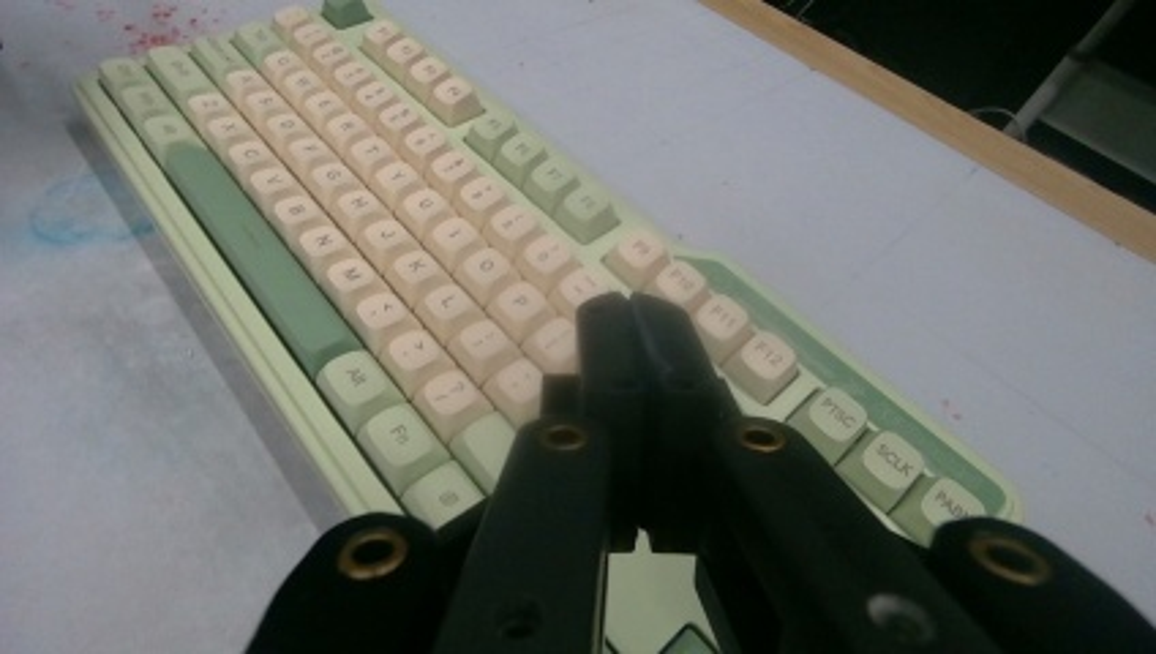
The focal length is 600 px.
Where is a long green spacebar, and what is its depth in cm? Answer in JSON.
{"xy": [306, 320], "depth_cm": 18.4}
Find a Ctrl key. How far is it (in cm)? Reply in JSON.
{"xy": [936, 502], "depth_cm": 16.3}
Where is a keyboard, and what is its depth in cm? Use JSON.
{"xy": [396, 238], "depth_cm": 20.6}
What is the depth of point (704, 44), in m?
0.392
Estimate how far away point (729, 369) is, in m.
0.190
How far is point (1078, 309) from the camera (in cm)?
28.0
